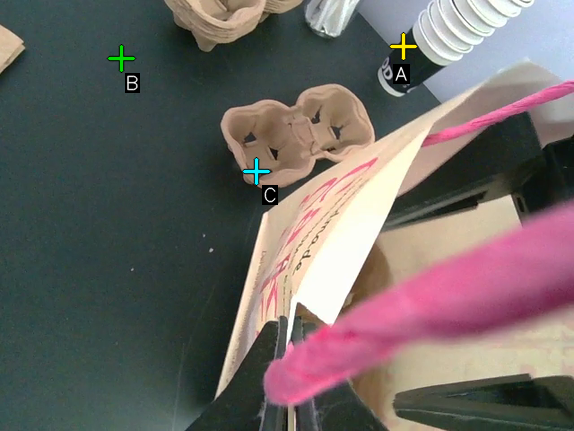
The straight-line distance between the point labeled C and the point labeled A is 0.313 m.
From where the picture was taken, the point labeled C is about 0.427 m away.
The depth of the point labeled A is 0.530 m.
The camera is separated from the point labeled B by 0.400 m.
